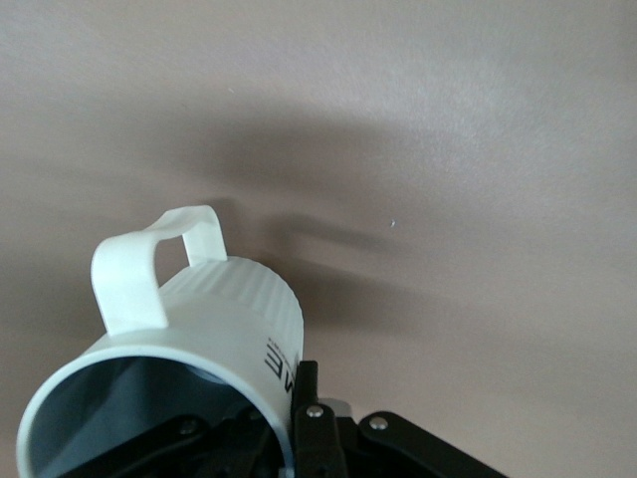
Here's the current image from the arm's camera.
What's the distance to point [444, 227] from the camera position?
That's 20.2 cm.

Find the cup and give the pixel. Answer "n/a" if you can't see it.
[214, 329]

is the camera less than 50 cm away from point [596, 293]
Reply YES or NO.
YES

